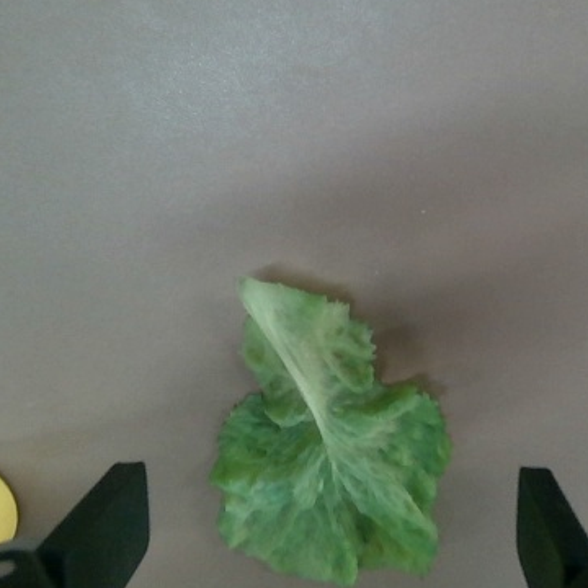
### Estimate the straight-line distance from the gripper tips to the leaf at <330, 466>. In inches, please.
About 5.8 inches.

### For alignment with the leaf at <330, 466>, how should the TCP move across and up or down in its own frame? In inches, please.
Left by 0.5 inches, then down by 2.3 inches.

